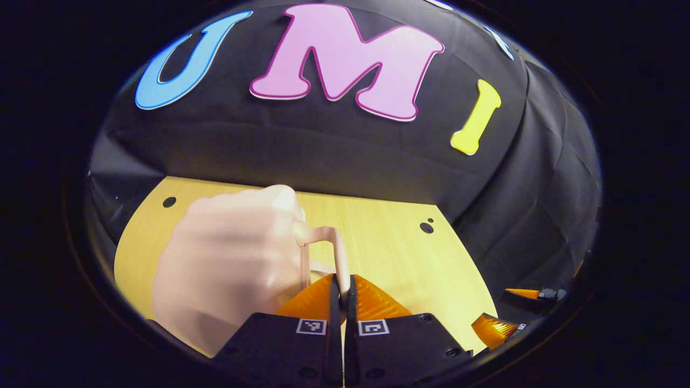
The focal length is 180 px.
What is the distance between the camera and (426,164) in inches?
17.77

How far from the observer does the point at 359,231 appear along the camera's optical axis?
1.569 ft

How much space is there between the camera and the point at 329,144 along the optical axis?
0.376 metres

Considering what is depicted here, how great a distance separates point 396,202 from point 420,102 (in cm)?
42.2

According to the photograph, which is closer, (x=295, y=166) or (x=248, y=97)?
(x=248, y=97)

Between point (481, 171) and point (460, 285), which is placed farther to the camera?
point (481, 171)

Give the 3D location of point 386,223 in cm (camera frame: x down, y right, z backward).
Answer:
(9.1, 13.2, -52.7)

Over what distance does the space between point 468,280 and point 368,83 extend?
0.665m

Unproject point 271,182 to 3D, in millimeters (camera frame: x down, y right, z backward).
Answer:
(-52, -204, -455)

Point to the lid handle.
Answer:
(338, 254)

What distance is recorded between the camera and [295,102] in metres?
0.282

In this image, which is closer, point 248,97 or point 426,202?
point 248,97

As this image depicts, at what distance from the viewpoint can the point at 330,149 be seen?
15.31 inches

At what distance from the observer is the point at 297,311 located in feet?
0.251

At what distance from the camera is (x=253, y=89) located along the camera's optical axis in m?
0.237

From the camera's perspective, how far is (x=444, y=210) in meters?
0.642

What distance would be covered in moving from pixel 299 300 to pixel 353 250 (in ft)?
1.129

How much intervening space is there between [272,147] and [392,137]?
0.283 m
